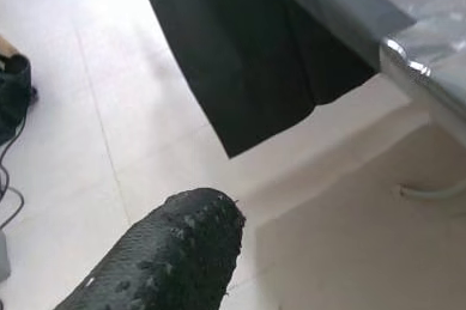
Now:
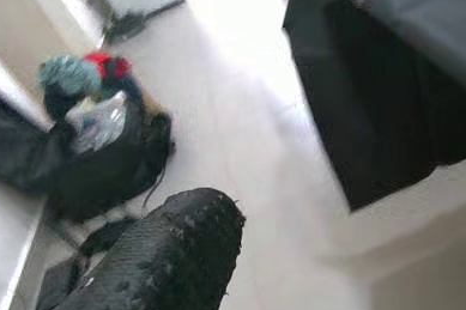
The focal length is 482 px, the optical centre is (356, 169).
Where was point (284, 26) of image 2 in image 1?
out of view
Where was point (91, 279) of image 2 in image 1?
on the gripper
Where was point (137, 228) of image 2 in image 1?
on the gripper
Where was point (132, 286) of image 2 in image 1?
on the gripper
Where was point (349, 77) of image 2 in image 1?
[204, 1]
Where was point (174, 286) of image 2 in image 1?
on the gripper
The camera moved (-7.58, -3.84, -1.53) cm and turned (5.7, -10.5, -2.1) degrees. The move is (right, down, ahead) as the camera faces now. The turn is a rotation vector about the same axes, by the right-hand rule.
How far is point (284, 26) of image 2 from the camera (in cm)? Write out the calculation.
In image 1: out of view, so can't triangulate
Depth ≈ 80.1 cm
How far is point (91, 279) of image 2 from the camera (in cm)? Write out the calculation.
In image 1: it moves with the camera, so can't triangulate
Depth ≈ 6.6 cm
